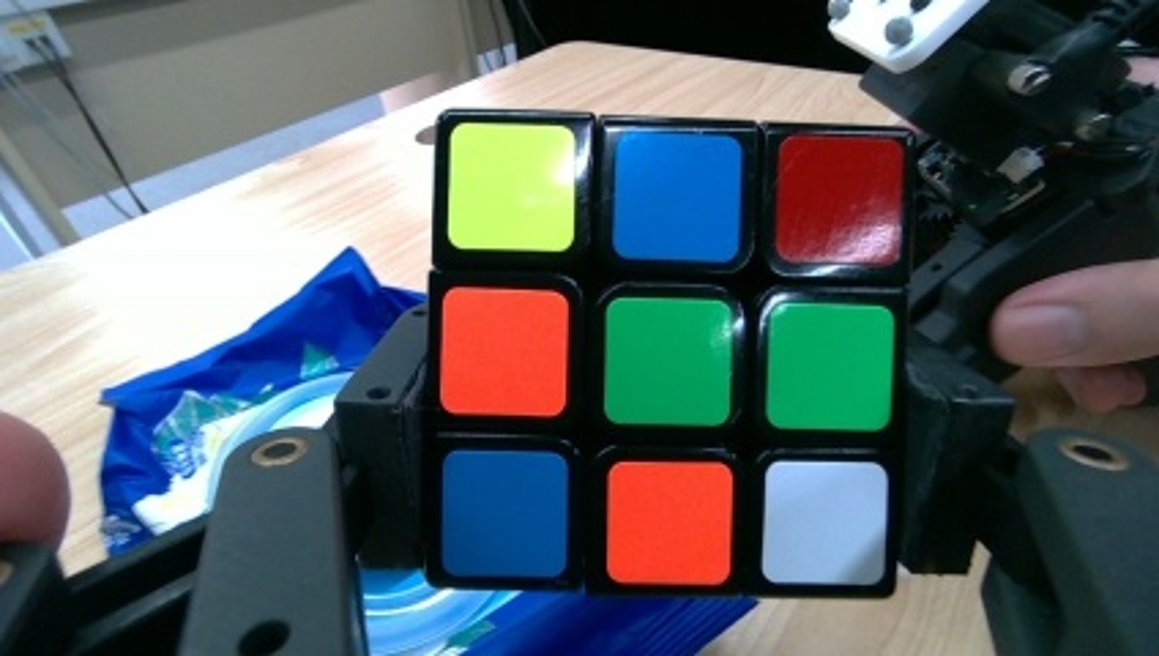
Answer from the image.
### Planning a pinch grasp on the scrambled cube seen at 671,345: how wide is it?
Approximately 60 mm.

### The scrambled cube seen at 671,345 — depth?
I'd estimate 77 mm.

